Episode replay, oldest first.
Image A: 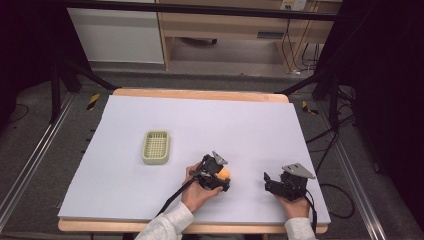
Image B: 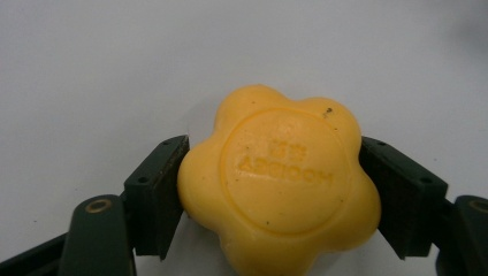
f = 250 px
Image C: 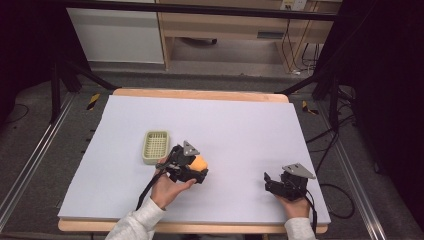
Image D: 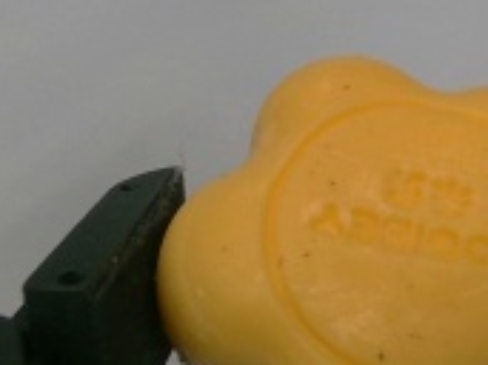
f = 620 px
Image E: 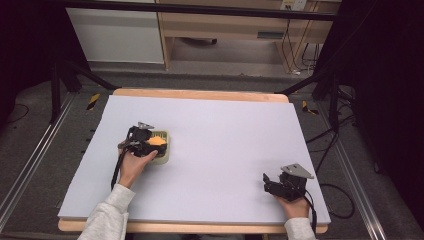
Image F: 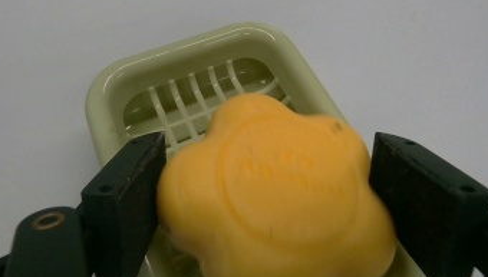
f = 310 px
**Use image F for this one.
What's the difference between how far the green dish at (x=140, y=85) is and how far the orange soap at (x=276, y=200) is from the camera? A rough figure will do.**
around 5cm

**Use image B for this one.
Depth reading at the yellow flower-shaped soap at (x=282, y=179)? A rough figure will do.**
around 7cm

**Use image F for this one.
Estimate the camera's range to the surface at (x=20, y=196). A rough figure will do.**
around 12cm

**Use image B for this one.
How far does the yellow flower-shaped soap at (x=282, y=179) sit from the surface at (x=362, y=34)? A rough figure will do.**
around 11cm

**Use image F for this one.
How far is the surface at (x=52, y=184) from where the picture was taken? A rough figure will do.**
around 13cm

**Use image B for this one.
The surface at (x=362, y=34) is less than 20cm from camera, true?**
yes

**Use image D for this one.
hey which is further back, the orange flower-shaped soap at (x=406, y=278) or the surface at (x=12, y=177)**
the surface at (x=12, y=177)

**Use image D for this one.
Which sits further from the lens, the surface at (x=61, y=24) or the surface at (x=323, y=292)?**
the surface at (x=61, y=24)

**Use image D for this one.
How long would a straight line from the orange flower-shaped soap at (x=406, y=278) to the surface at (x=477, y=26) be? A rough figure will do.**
around 15cm

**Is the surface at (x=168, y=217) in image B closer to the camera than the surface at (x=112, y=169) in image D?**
yes

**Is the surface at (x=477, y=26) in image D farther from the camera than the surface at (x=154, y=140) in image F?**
yes

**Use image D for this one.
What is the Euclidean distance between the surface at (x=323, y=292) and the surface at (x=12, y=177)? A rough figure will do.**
around 14cm

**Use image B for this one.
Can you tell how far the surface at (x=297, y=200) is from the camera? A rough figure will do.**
around 6cm

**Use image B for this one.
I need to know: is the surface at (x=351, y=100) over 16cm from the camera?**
no

